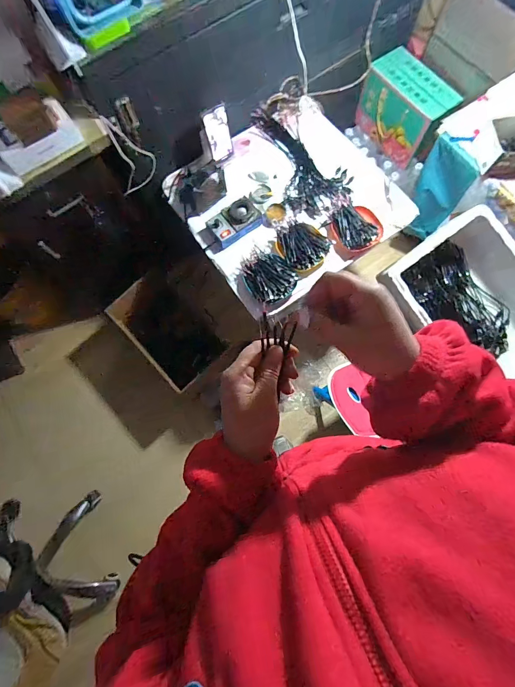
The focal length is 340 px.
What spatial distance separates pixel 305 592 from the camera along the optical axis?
211 mm

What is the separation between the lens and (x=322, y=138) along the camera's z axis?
3.586ft

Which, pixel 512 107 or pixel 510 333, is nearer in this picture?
pixel 512 107

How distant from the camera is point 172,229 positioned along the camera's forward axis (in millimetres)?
1187

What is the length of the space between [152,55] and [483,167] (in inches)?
36.97

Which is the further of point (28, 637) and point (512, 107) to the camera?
point (512, 107)

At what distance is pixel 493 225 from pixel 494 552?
1.082 metres

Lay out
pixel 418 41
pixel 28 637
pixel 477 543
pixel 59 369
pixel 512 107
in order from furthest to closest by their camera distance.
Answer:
pixel 59 369, pixel 418 41, pixel 512 107, pixel 28 637, pixel 477 543

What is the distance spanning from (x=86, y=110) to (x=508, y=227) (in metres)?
1.202

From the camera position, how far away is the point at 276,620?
20.3 centimetres

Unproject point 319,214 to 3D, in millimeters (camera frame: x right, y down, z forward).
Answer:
(183, -382, 1010)

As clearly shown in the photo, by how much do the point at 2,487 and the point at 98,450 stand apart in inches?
14.20

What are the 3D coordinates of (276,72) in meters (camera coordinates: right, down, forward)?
(0.057, -0.804, 1.010)

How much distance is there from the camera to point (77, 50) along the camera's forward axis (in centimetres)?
70.0

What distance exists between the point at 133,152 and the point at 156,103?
0.142 metres

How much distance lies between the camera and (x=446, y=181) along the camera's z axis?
3.704 ft

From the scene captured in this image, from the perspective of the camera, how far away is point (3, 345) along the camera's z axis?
1312 millimetres

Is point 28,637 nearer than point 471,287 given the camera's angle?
Yes

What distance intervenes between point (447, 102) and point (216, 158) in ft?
2.624

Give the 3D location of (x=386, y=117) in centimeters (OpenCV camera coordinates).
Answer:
(48.1, -84.3, 127.0)

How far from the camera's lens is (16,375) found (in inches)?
53.87

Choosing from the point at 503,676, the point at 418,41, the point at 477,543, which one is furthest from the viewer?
the point at 418,41

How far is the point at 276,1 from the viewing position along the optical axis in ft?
2.916
